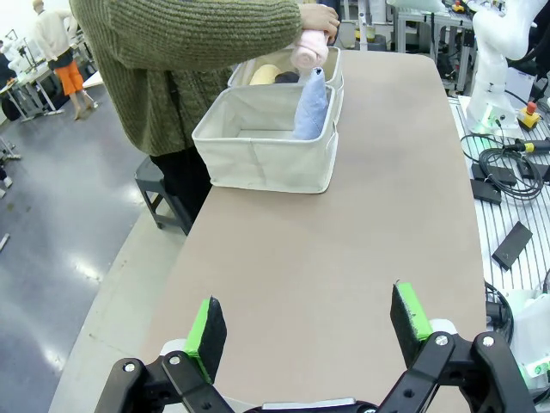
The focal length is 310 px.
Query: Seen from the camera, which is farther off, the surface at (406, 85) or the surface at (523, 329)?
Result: surface at (406, 85)
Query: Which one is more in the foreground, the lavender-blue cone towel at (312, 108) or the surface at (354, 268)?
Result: surface at (354, 268)
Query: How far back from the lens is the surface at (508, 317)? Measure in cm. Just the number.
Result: 50.3
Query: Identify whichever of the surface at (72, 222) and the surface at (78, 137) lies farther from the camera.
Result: surface at (78, 137)
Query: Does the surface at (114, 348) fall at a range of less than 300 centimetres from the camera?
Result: yes
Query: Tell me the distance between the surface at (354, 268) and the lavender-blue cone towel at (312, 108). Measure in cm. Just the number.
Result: 33.2
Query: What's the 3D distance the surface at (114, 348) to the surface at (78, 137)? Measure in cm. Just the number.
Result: 252.8
